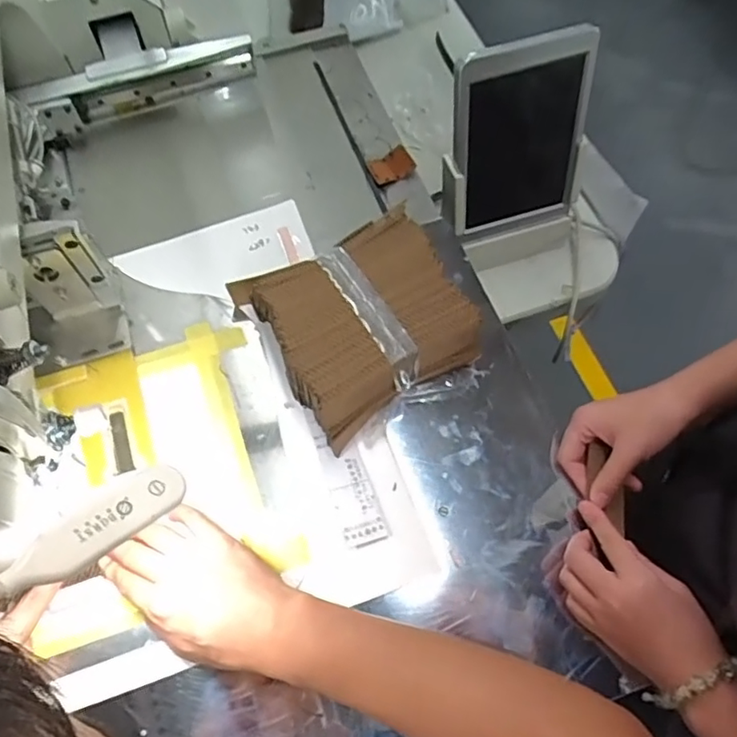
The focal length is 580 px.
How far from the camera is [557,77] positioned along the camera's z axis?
25.18 inches

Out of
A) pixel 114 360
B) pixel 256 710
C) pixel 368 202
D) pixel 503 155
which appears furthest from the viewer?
pixel 503 155

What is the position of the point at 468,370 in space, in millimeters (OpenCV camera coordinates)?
(92, 2, 546)

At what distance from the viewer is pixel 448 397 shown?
21.53 inches

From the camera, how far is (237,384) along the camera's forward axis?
535mm

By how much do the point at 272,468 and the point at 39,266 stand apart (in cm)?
25.9

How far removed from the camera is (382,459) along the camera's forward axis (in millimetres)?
509

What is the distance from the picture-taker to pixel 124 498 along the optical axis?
1.054 feet

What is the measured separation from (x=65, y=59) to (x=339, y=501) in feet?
1.91

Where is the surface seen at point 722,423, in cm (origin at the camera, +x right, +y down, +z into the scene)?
(30.8, 4.8, 52.0)

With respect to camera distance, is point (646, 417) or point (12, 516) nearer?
point (12, 516)

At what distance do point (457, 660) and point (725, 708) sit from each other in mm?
175

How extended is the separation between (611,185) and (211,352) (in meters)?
0.54

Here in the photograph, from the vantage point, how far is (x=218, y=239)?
1.987 feet

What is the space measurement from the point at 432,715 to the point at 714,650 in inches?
7.95

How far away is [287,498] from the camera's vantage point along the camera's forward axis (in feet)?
1.62

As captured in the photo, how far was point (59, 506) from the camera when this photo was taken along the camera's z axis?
46.7 centimetres

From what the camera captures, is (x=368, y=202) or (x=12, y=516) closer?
(x=12, y=516)

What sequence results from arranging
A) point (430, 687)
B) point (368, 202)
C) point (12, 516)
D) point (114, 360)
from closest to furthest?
1. point (12, 516)
2. point (430, 687)
3. point (114, 360)
4. point (368, 202)

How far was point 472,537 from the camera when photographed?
48.7cm

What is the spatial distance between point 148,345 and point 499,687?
0.45 meters

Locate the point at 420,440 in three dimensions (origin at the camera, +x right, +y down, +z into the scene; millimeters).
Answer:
(45, 65, 521)

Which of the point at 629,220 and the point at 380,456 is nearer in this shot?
the point at 380,456
